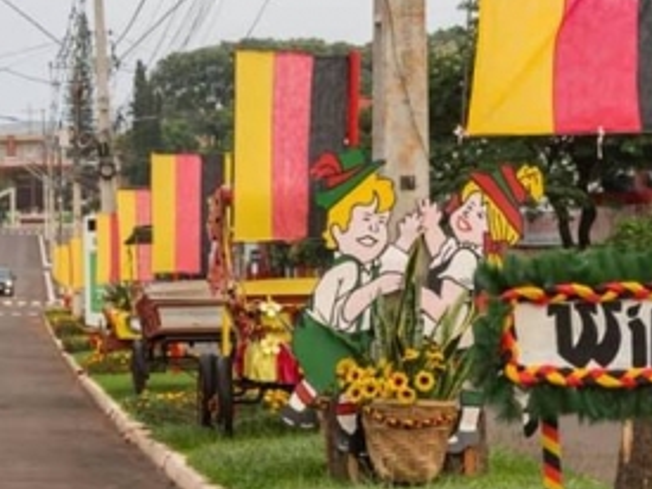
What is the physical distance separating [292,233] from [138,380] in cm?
541

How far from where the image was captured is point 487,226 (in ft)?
40.2

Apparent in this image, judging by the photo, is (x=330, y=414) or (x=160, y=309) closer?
(x=330, y=414)

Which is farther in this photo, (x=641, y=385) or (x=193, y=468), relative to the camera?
(x=193, y=468)

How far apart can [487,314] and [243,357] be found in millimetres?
10670

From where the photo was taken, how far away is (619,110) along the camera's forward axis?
327 inches

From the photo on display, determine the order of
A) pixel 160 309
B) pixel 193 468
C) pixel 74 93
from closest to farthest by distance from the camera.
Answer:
pixel 193 468 < pixel 160 309 < pixel 74 93

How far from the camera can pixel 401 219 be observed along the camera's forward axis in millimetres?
12571

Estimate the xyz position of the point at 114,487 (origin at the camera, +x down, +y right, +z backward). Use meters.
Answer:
(2.02, -1.76, -14.76)

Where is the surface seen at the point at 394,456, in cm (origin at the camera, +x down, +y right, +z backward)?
(143, 46, -1195)

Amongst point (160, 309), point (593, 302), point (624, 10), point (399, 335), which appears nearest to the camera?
point (593, 302)

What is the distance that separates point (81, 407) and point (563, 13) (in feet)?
58.0

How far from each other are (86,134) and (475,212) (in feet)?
178

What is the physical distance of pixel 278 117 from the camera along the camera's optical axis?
18.5 meters

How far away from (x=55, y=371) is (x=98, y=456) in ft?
57.2

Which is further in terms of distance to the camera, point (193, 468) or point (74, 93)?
point (74, 93)

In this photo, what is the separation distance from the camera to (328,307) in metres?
12.3

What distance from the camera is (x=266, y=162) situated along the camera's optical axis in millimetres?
18657

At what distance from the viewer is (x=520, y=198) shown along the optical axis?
489 inches

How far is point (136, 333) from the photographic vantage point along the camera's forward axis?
2743 centimetres

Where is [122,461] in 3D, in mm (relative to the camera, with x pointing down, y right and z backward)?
(2101, -1976, -17175)

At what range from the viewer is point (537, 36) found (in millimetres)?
8370

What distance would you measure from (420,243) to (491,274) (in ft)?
18.6
